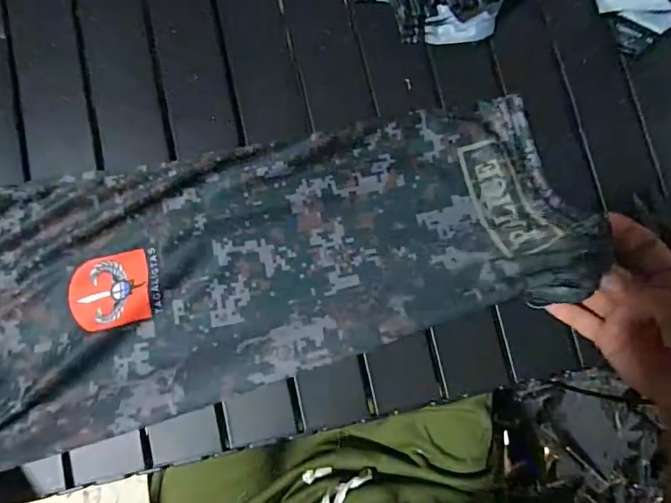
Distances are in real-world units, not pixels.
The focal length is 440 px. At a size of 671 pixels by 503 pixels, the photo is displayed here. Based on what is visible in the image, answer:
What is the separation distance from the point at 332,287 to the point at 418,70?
0.21 metres

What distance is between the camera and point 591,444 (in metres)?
0.62

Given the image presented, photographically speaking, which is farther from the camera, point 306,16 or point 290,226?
point 306,16

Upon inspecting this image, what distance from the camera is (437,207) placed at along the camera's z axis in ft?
1.22

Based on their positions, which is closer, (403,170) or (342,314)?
(342,314)

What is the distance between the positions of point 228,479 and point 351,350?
0.19 m

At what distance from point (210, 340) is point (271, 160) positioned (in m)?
0.15

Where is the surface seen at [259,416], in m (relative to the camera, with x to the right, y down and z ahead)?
(-0.059, 0.129, 0.335)

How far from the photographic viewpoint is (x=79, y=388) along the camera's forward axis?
314mm

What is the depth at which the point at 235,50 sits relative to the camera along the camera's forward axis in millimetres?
380

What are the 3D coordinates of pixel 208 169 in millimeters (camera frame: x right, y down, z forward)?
(-104, -67, 352)

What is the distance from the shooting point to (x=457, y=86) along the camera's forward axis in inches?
15.33

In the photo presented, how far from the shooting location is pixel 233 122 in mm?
367

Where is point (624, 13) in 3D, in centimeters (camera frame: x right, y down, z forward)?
(25.2, -20.9, 40.5)

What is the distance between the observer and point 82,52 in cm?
36.5

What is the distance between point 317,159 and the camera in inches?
14.16

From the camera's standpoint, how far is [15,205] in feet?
1.08

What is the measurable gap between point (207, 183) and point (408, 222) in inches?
6.62

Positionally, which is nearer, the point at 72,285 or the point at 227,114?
the point at 72,285

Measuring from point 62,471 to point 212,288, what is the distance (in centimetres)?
17.4

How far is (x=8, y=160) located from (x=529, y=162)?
1.402 ft
